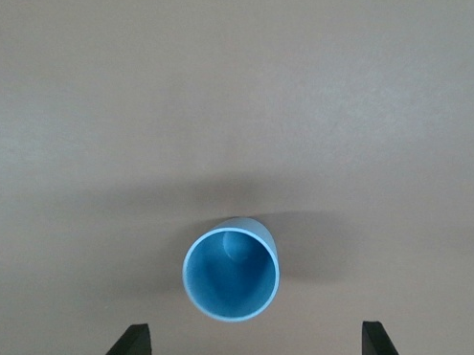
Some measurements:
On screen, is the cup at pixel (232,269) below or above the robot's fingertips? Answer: Above
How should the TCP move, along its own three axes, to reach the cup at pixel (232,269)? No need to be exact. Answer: Left 4 cm; down 4 cm; forward 22 cm
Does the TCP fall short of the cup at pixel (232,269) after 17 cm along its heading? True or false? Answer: True
